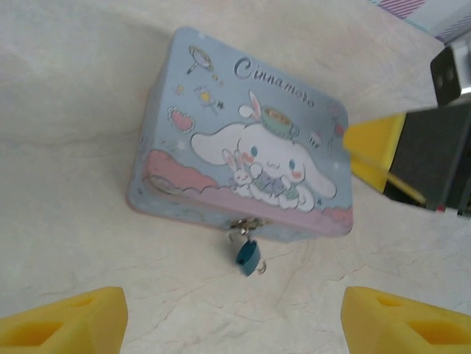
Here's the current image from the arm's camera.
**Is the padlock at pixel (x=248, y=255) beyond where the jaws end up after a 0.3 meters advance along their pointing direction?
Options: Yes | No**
No

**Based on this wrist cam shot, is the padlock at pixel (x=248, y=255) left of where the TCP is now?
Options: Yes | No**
No

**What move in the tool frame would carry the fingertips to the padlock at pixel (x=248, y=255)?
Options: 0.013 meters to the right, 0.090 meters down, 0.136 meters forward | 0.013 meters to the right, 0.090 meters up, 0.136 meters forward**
0.013 meters to the right, 0.090 meters down, 0.136 meters forward

